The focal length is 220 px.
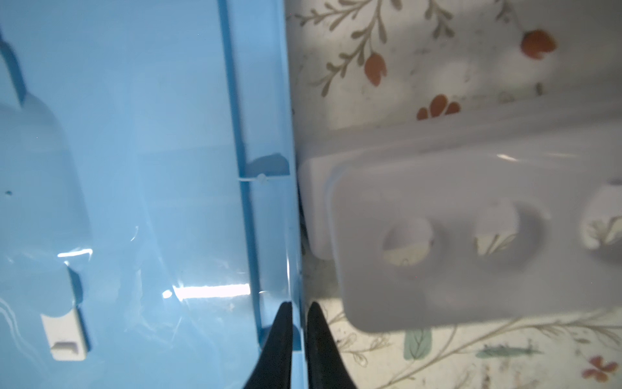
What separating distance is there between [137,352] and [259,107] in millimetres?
129

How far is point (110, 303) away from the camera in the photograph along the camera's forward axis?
0.343 feet

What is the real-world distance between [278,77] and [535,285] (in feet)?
0.30

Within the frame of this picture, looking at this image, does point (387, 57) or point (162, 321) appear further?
point (162, 321)

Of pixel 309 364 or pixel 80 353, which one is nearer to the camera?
pixel 309 364

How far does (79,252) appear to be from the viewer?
99 millimetres

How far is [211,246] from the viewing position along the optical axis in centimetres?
9.7

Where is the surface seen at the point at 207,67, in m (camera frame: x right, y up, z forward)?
(-0.035, 0.043, 0.082)

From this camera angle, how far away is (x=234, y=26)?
0.08 m

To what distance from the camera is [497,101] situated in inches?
3.24

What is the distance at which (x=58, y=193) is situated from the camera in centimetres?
9.3

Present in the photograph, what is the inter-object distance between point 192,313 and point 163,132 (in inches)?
3.13

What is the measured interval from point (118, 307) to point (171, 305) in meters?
0.03

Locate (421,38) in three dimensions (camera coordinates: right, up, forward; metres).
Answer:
(0.045, 0.052, 0.080)

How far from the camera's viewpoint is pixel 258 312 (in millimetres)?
105

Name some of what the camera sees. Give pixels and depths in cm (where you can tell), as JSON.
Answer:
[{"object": "blue lid", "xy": [134, 169], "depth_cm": 9.0}, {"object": "white holed rack", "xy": [471, 236]}]

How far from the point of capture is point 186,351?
109 millimetres
